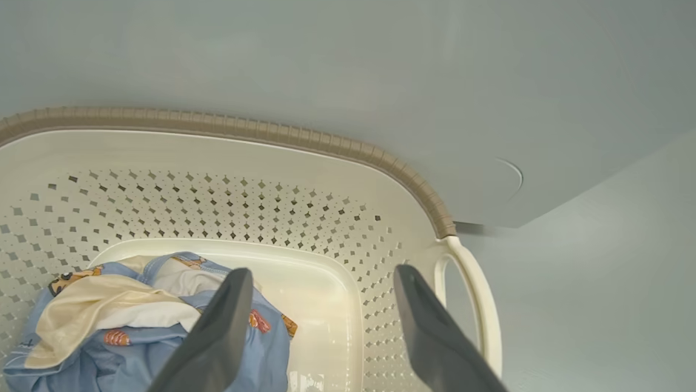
- Would the surface at x=485, y=82 be farther from the viewpoint than the surface at x=465, y=1? Yes or no?
- yes
- Give the depth of the surface at x=22, y=378 relative to the camera.
- ~19.6 cm
- How far is the surface at x=676, y=127 from me, looking through this camera?
- ~19.5 cm
- Could you estimate how far the surface at x=353, y=34 is from the camera?
- ~16.7 cm
- What's the range from the camera to the surface at x=242, y=5?
- ~15.9 cm
- If you stretched a string from the surface at x=676, y=127 straight to the surface at x=242, y=5, how long would it be?
- ~22.0 cm
